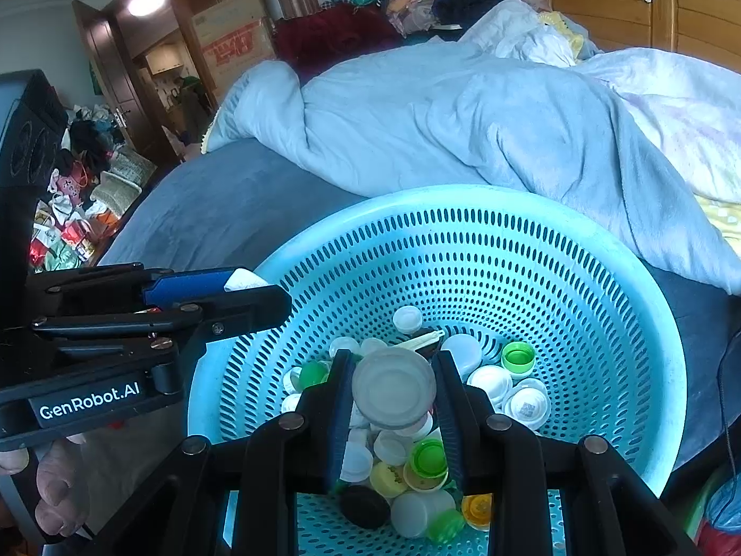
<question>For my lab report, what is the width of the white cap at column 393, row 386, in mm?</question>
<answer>28 mm</answer>
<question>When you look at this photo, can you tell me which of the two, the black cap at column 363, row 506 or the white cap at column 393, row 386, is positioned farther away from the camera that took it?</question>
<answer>The black cap is the farther one.</answer>
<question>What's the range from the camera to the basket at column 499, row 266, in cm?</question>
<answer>It's 30.9 cm away.</answer>
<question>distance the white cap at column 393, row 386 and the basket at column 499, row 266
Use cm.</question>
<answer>I get 23.3 cm.</answer>
